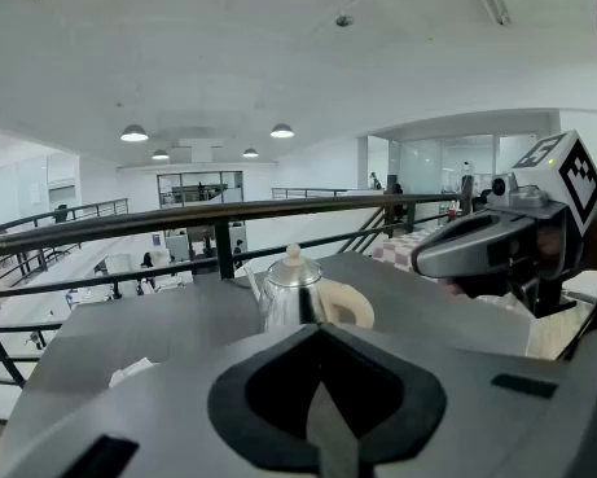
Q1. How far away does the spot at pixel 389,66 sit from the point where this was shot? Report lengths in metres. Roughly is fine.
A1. 2.3 metres

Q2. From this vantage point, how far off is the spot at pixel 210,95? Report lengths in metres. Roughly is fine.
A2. 3.4 metres

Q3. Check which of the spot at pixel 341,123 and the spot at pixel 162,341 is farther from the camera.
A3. the spot at pixel 341,123

